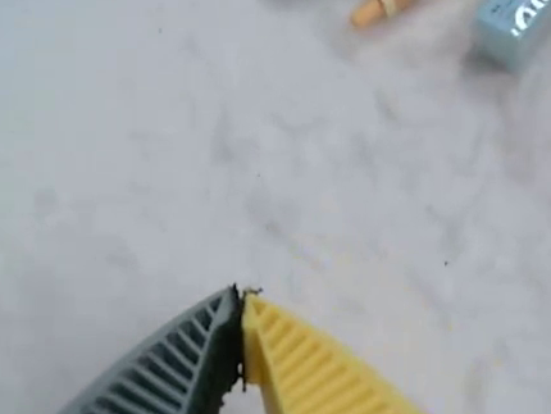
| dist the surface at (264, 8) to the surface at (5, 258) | 0.129 m |
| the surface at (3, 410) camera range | 0.187 m |
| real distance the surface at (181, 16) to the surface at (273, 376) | 0.159 m |
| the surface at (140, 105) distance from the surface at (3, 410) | 0.113 m |
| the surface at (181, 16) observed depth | 0.222 m |
